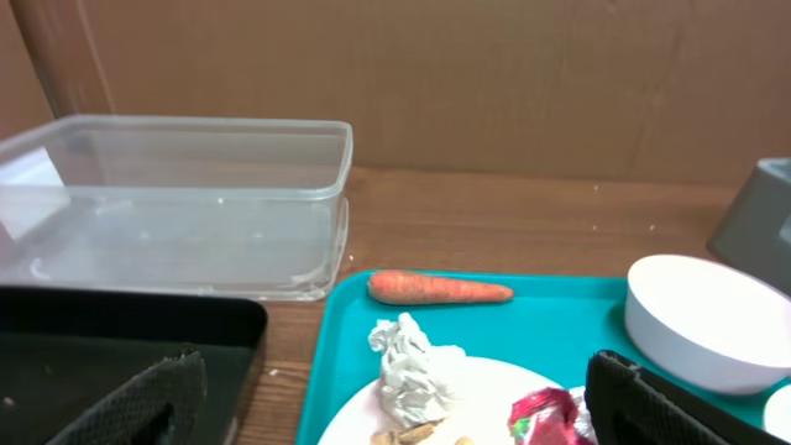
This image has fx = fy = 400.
**Which way could the silver foil near (408, 364) slide in the image and risk hitting the red wrapper near (550, 414), right or left?**
Right.

**If you packed items into a bag while scanning the picture left to right, would the red wrapper near (550, 414) go in after the silver foil near (408, 364)?**
Yes.

